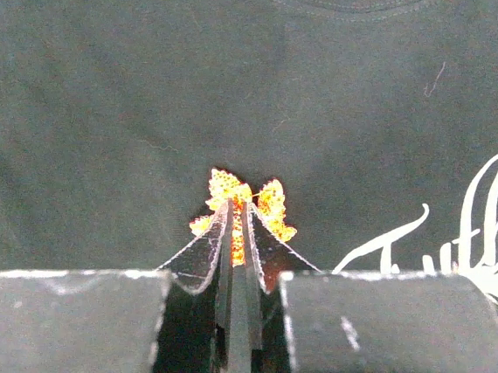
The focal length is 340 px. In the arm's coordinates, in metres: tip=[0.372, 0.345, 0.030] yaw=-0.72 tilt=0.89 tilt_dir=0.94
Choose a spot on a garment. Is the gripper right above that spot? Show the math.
Garment: at (356, 79)
Where the gripper would land: (238, 211)
Offset right in the image ≈ 0.052 m
Offset up in the image ≈ 0.058 m
Image right, in the arm's axes = (cos(yaw), sin(yaw)) = (cos(-0.72), sin(-0.72)) = (0.752, -0.659)
Image up, in the arm's axes = (-sin(yaw), cos(yaw)) = (0.659, 0.752)
Move = offset right * image right + offset up * image up = 0.052 * (0.752, -0.659) + 0.058 * (0.659, 0.752) = (0.077, 0.009) m
New position = tip + move = (0.372, 0.345) + (0.077, 0.009) = (0.449, 0.354) m
Length of the move = sqrt(0.077^2 + 0.009^2) = 0.078 m
Lined up (within 0.02 m)? 0.078 >= 0.02, so no
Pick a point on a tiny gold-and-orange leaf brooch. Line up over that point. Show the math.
Tiny gold-and-orange leaf brooch: at (225, 187)
Where the gripper would land: (238, 211)
Offset right in the image ≈ -0.007 m
Offset up in the image ≈ 0.011 m
Image right, in the arm's axes = (cos(yaw), sin(yaw)) = (cos(-0.72), sin(-0.72)) = (0.752, -0.659)
Image up, in the arm's axes = (-sin(yaw), cos(yaw)) = (0.659, 0.752)
Move = offset right * image right + offset up * image up = -0.007 * (0.752, -0.659) + 0.011 * (0.659, 0.752) = (0.002, 0.013) m
New position = tip + move = (0.372, 0.345) + (0.002, 0.013) = (0.374, 0.358) m
Length of the move = sqrt(0.002^2 + 0.013^2) = 0.013 m
Lined up already (within 0.02 m)? 0.013 < 0.02, so yes
